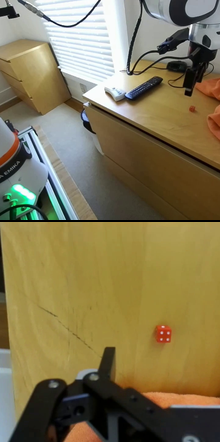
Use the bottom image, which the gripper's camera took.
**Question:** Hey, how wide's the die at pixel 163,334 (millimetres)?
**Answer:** 18 mm

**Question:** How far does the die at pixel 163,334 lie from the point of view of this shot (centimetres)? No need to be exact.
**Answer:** 25 cm

